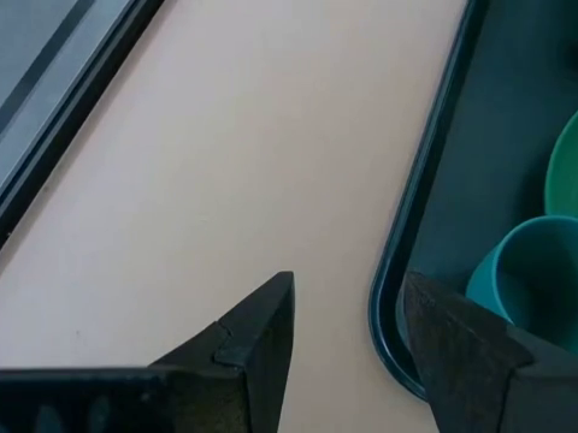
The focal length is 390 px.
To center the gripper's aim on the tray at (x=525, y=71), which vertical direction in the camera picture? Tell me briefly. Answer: In the picture, up.
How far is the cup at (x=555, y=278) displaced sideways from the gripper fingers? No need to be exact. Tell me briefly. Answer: Close to 0.17 meters right.
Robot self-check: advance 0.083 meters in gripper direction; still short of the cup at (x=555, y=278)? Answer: Yes
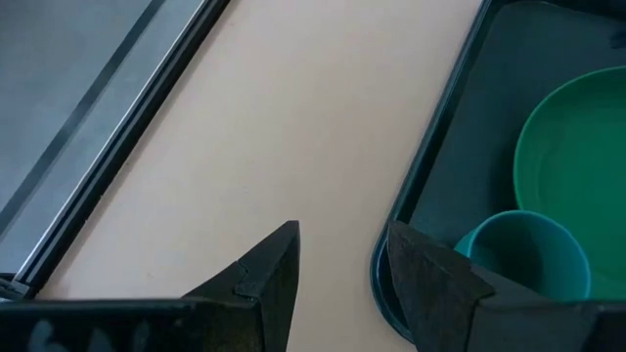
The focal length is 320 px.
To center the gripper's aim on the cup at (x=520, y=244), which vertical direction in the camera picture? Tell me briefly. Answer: In the picture, down.
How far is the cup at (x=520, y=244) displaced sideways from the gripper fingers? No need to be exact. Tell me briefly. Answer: Close to 0.17 meters right.
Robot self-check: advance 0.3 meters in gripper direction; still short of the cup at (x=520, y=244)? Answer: No
